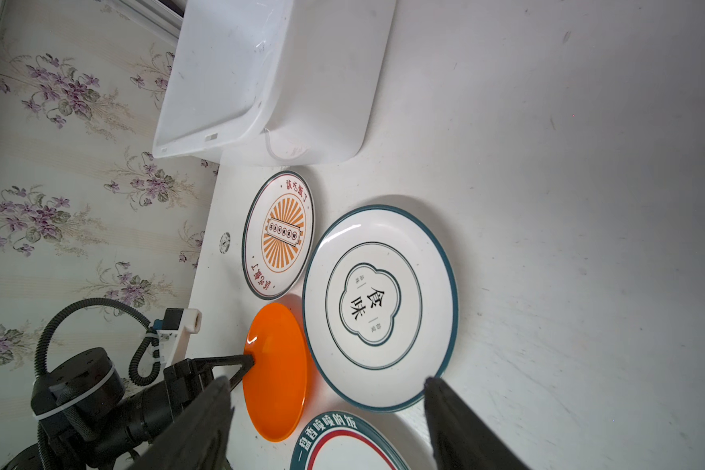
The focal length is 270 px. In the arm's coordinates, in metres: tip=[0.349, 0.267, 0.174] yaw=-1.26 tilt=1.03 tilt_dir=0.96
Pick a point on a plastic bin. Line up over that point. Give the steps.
Plastic bin: pixel (310, 102)
Spot straight below the gripper: (476, 352)
Error right in the image ≈ -0.078 m
Error up in the image ≈ 0.201 m
Image right, in the arm's axes = (cos(yaw), sin(yaw)) = (cos(-1.26), sin(-1.26)) = (0.306, -0.952)
Image up, in the arm's axes = (-sin(yaw), cos(yaw)) = (0.952, 0.306)
Move = error right × image right + error up × image up = -0.078 × (0.306, -0.952) + 0.201 × (0.952, 0.306) = (0.167, 0.136) m
New position = tip + move = (0.349, 0.267) + (0.167, 0.136) = (0.516, 0.403) m
Distance to move = √(0.167² + 0.136²) = 0.215 m
Lined up before the move (within 0.02 m)? 0.215 ≥ 0.02, so no
